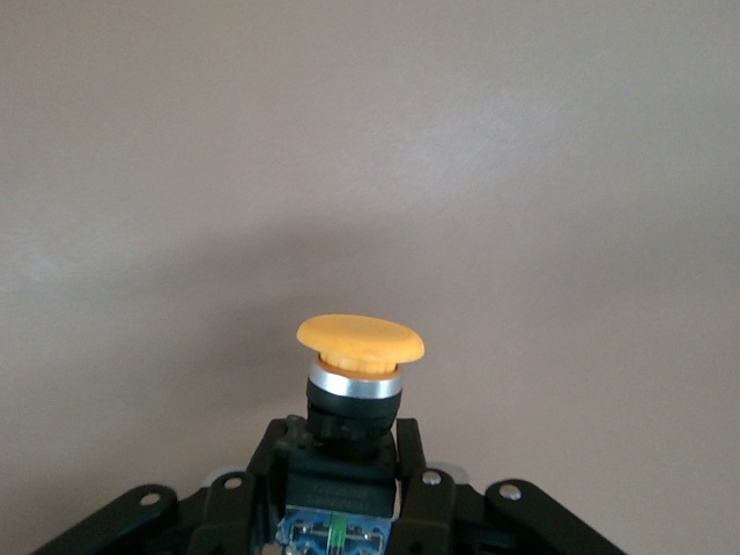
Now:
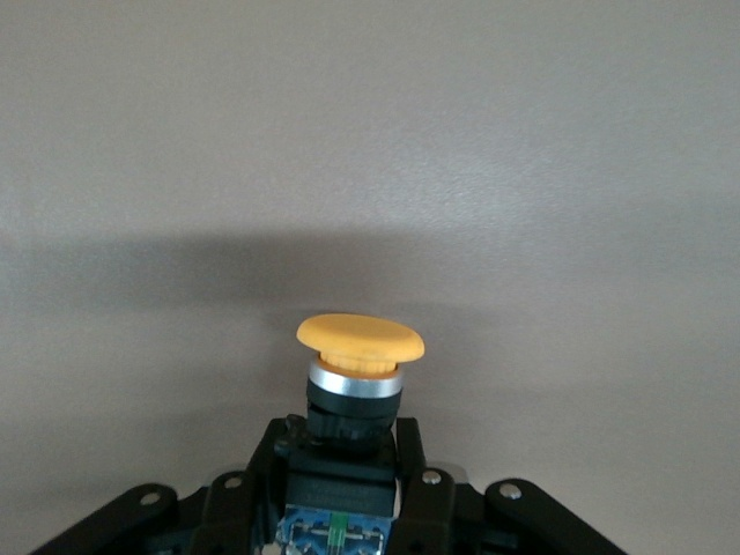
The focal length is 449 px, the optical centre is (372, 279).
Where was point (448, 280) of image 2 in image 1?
[466, 219]
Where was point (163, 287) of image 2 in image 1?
[324, 251]
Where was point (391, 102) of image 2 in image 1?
[421, 135]
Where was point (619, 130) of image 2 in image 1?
[540, 124]
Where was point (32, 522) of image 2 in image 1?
[280, 382]
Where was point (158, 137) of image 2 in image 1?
[309, 176]
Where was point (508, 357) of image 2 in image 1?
[504, 252]
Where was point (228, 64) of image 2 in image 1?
[337, 133]
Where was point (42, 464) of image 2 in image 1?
[279, 353]
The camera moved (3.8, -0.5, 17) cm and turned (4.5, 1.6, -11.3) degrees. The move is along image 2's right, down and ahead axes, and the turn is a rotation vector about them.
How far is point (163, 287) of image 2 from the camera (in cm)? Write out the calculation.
Same point in image 1: (324, 251)
Lens distortion: small
Corrected for the turn = (324, 251) rotated by (-4.5, -1.6, 11.3) degrees = (314, 276)
Disparity in x = 314 - 163 = 151 px
Pixels from centre = 314 - 372 = -58 px
Depth = (focal length · move right - pixels from centre · move ahead) / disparity = (449 · 3.8 - (-58) · 17) / 151 = (1706.2 - (-986)) / 151 = 2692.2 / 151 = 17.8 cm
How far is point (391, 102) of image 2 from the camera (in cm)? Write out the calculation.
Same point in image 1: (421, 135)
Lens distortion: small
Corrected for the turn = (421, 135) rotated by (-4.5, -1.6, 11.3) degrees = (431, 184)
Disparity in y = 184 - 102 = 82 px
Pixels from centre = 184 - 279 = -95 px
Depth = (focal length · move down - pixels from centre · move ahead) / disparity = (449 · (-0.5) - (-95) · 17) / 82 = (-224.5 - (-1615)) / 82 = 1390.5 / 82 = 17.0 cm
